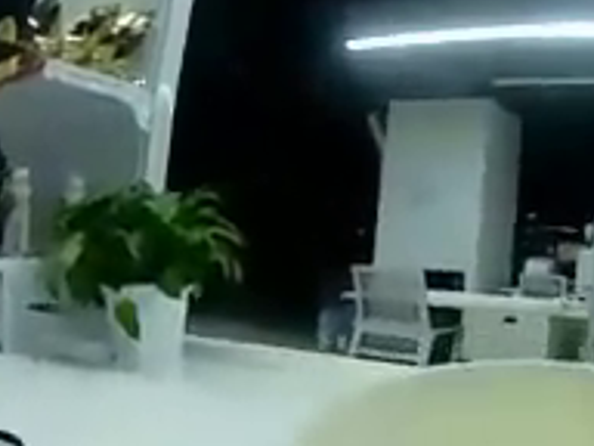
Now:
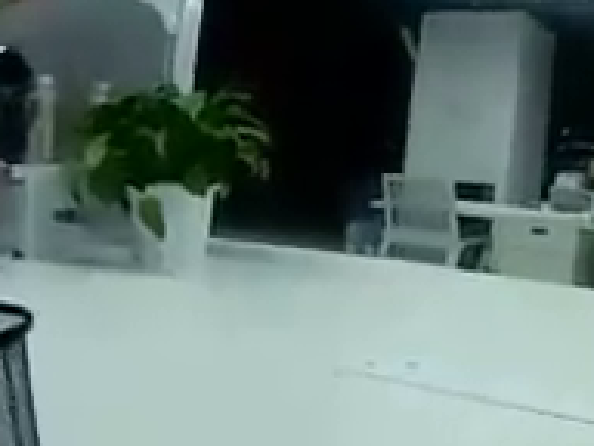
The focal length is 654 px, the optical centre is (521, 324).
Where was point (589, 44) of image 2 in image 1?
[554, 123]
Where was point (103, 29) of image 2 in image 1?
[78, 122]
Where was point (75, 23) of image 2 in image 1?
[51, 115]
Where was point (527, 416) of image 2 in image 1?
out of view
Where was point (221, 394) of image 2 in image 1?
out of view
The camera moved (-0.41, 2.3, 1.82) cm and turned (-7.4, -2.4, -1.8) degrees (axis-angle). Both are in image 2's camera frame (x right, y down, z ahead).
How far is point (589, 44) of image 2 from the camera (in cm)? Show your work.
In image 1: (554, 123)
Lens distortion: too large to triangulate
Estimated depth ≈ 558.7 cm
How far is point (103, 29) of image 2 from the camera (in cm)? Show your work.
In image 1: (78, 122)
Lens distortion: too large to triangulate
Estimated depth ≈ 113.1 cm
